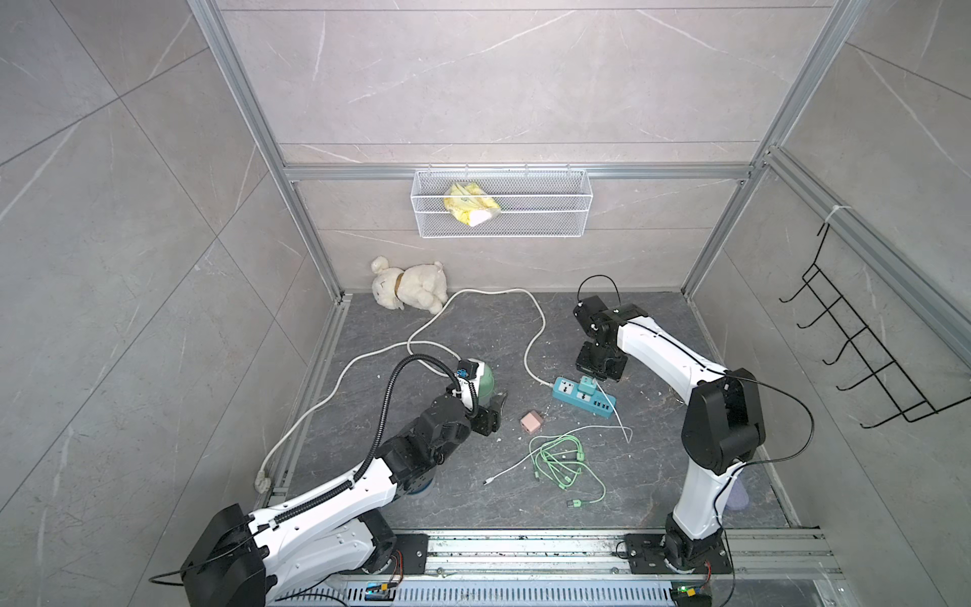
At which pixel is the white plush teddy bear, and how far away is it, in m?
(418, 286), 1.123 m
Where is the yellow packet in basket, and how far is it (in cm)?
(469, 203), 86.6 cm
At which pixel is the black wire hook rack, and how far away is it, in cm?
(912, 405), 59.3 cm
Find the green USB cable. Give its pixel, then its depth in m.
(557, 460), 0.822 m
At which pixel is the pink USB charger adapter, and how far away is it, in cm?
(530, 422), 92.0 cm
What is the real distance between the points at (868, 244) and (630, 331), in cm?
44.7
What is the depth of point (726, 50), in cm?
76.3
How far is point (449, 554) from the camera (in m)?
0.764
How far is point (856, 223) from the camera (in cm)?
67.9
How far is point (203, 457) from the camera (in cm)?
71.8
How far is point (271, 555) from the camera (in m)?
0.421
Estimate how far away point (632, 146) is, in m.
0.905
